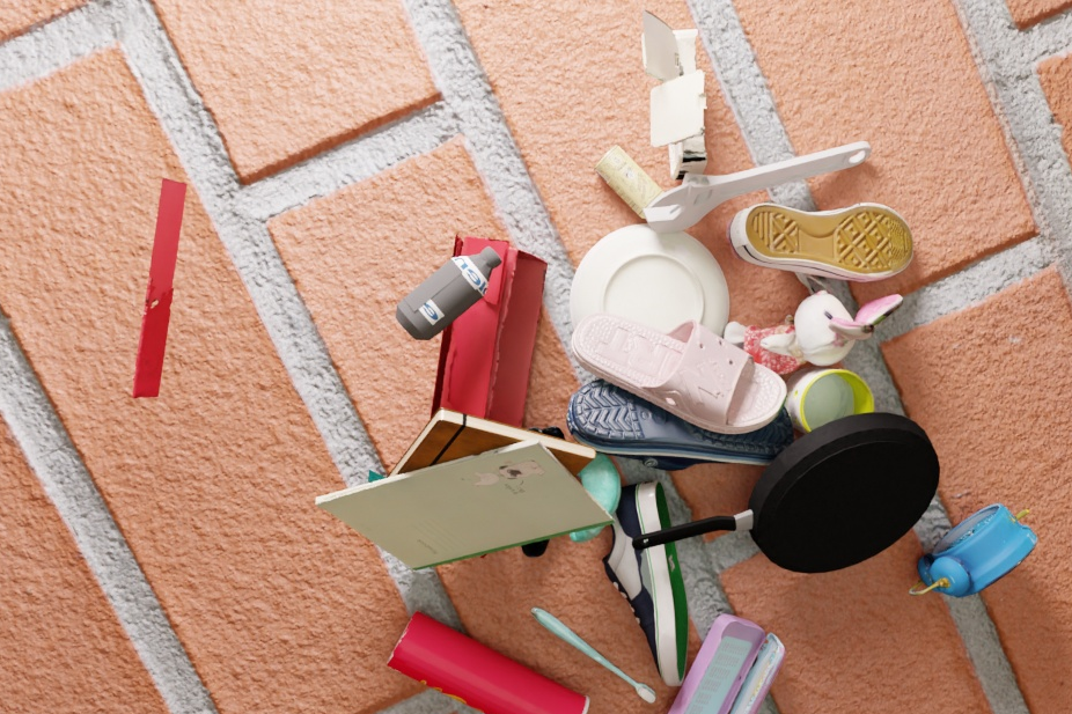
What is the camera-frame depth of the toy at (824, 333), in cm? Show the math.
Edge pixels: (746, 352), (903, 297)
Real size parallel to the image plane ~ 18.3 cm
Size in pixels = sqrt((903 - 746)**2 + (352 - 297)**2) = 166 px
Focal length ~ 1060 px
Depth = focal length * real size / size in pixels = 1060 * 18.3 / 166 = 116.9 cm
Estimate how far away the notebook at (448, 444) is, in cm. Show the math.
Edge pixels: (368, 472), (541, 554)
Real size parallel to the image plane ~ 19.7 cm
Size in pixels = sqrt((541 - 368)**2 + (554 - 472)**2) = 191 px
Depth = focal length * real size / size in pixels = 1060 * 19.7 / 191 = 109.3 cm
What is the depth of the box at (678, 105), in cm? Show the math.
Edge pixels: (657, 17), (674, 179)
Real size parallel to the image plane ~ 16.8 cm
Size in pixels = sqrt((674 - 657)**2 + (179 - 17)**2) = 163 px
Depth = focal length * real size / size in pixels = 1060 * 16.8 / 163 = 109.3 cm
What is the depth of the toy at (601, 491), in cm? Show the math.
Edge pixels: (602, 454), (587, 541)
Real size parallel to the image plane ~ 9.8 cm
Size in pixels = sqrt((602 - 587)**2 + (541 - 454)**2) = 88 px
Depth = focal length * real size / size in pixels = 1060 * 9.8 / 88 = 118.0 cm
